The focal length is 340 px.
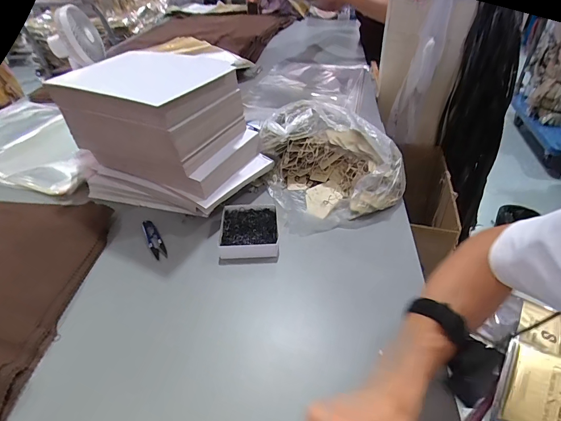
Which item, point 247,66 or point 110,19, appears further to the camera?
point 110,19

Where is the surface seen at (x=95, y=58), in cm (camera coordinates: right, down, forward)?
(-52.3, -42.9, 96.8)

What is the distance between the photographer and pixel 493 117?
114.6 cm

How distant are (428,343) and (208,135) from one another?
584mm

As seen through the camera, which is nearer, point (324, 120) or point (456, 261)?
point (456, 261)

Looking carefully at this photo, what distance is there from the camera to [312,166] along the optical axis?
2.333 ft

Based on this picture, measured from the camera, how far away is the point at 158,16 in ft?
6.29

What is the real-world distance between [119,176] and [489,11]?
110.2 centimetres

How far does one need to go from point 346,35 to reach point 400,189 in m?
1.40

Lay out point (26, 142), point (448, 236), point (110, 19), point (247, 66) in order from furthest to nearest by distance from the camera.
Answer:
point (110, 19), point (247, 66), point (26, 142), point (448, 236)

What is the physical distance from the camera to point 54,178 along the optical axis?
0.73 meters

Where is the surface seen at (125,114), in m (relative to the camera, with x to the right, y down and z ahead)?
(-0.242, -0.150, 0.534)

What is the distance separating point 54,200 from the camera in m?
0.71

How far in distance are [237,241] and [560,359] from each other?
1.03 meters

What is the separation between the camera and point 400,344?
1.137ft

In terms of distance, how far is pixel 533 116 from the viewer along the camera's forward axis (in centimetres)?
213.2

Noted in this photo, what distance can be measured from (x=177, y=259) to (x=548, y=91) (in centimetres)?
245.5

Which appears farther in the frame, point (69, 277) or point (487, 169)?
point (487, 169)

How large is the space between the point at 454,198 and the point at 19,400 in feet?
3.25

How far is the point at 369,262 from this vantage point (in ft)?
1.85

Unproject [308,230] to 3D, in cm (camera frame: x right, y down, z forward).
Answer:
(5.1, 3.6, 61.6)

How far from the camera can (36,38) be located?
1.74 meters

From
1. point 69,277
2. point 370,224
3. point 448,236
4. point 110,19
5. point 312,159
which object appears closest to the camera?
point 69,277
